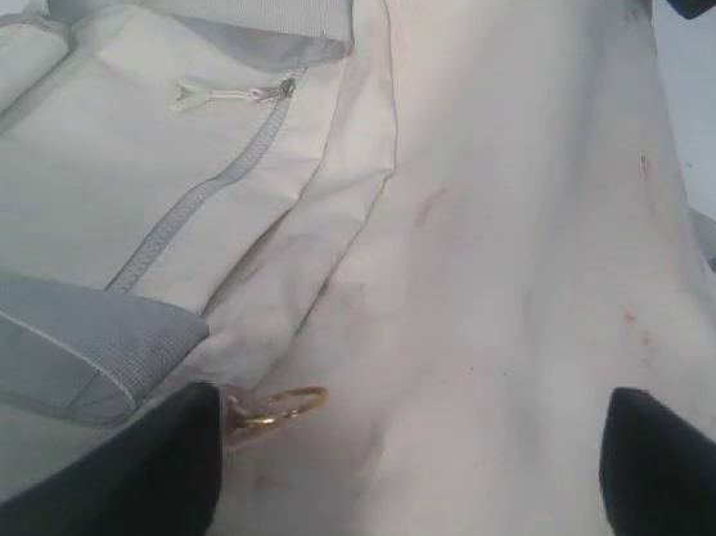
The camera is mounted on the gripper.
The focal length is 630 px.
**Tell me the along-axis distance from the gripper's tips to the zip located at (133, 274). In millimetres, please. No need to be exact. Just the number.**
138

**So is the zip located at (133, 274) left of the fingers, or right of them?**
left

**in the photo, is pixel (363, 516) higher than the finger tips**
no

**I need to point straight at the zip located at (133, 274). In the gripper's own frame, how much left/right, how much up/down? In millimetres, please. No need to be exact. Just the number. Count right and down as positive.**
(-114, 26)

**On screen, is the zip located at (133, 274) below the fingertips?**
no

